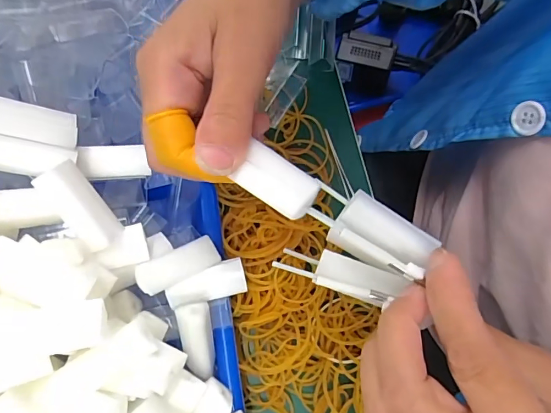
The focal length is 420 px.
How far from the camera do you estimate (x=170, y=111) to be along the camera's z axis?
0.600ft

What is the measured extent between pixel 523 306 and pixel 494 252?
42 mm

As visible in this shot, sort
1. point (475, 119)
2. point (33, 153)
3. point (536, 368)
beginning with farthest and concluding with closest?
point (475, 119), point (33, 153), point (536, 368)

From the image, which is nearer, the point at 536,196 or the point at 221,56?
the point at 221,56

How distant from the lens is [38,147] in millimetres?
209

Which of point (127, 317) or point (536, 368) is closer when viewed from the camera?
point (536, 368)

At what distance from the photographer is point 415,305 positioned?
167mm

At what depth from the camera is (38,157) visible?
20.8 centimetres

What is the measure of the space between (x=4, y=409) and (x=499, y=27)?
0.391 meters

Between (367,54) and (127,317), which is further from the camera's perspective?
(367,54)

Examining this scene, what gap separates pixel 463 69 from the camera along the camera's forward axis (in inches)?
14.62

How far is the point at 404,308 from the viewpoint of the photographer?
0.167m

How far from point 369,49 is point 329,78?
27.4cm

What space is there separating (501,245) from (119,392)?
255 millimetres

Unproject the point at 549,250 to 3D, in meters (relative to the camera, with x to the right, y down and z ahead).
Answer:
(0.164, 0.026, 0.251)

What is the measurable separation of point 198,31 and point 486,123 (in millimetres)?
206

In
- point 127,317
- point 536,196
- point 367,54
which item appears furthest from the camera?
point 367,54

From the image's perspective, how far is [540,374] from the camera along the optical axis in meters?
0.169

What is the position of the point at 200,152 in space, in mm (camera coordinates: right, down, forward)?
(-31, -22, 171)

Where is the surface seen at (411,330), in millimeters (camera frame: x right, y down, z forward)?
(52, 47, 160)

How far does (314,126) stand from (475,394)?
22.2cm

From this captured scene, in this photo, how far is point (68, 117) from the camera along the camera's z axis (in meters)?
0.222

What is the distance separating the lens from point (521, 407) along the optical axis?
0.462 ft
